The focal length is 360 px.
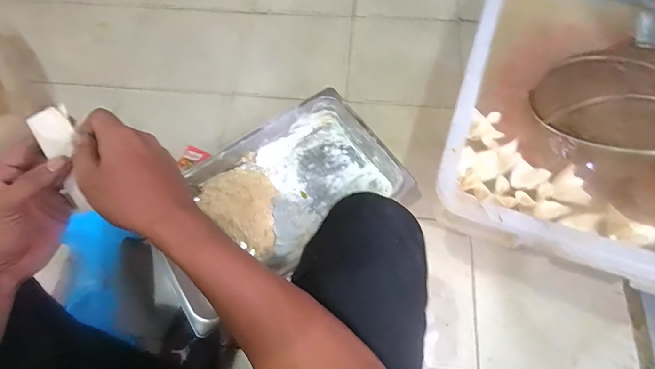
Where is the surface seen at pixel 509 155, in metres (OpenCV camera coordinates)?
(0.304, -0.049, 0.595)

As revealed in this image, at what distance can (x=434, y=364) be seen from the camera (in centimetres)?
67.8

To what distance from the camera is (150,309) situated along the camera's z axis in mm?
791

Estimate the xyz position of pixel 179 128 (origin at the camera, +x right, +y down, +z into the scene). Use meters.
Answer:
(-0.438, -0.166, 1.053)

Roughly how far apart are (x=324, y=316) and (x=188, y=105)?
89.1cm

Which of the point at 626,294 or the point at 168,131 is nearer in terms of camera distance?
the point at 626,294

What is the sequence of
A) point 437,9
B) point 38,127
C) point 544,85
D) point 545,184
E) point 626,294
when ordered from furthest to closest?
point 437,9 > point 626,294 > point 544,85 > point 545,184 > point 38,127

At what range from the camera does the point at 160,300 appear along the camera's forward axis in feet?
2.425

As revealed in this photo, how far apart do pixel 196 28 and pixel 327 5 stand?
458 millimetres

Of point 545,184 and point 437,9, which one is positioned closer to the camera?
point 545,184

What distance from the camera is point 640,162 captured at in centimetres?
60.5

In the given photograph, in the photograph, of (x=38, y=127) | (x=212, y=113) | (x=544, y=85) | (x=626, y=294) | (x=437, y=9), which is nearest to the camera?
(x=38, y=127)

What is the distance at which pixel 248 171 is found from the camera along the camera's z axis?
85.7 cm

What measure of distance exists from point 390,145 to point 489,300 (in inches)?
15.46

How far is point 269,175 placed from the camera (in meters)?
0.857

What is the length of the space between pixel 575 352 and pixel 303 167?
677 mm

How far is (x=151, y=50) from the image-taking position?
1302mm

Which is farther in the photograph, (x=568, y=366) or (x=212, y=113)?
(x=212, y=113)

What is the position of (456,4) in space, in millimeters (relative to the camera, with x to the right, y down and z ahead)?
(412, -575, 1136)

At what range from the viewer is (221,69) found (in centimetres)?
136.9

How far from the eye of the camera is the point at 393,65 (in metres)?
1.144

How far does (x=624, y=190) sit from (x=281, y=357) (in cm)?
66.0

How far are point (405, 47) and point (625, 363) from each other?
933mm
